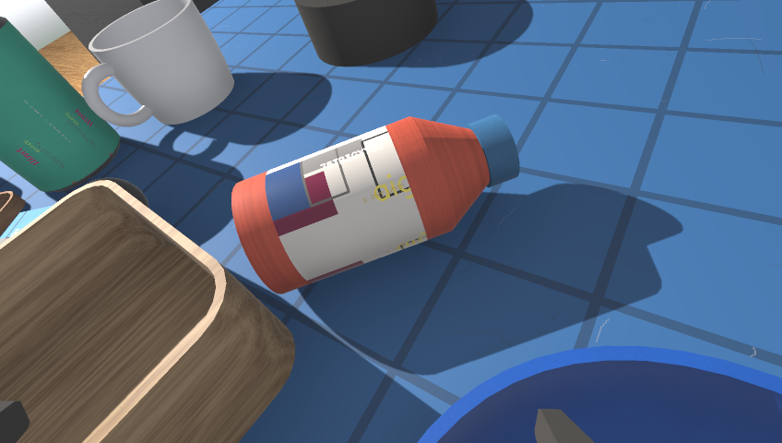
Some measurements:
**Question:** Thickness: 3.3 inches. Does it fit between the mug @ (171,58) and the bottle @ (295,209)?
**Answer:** Yes

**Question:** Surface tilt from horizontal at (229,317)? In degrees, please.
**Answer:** Roughly 90 deg

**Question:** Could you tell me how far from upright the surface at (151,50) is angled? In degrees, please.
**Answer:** Roughly 0 deg

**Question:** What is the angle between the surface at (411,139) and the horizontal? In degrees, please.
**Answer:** Roughly 12 deg

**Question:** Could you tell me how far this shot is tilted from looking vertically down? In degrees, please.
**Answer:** Roughly 42 deg

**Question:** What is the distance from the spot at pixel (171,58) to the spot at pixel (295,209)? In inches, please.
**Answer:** Roughly 8.9 inches

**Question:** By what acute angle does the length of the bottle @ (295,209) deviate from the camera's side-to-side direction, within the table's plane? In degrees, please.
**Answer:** Roughly 14 deg

